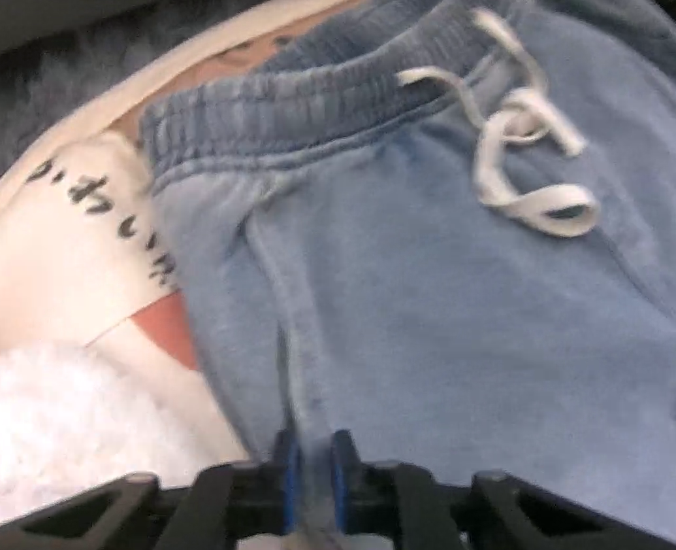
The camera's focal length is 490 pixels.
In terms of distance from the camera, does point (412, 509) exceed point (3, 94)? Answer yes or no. no
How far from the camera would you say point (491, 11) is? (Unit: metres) about 0.245 m
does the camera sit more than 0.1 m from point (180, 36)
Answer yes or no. yes
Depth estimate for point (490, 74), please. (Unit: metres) about 0.247 m
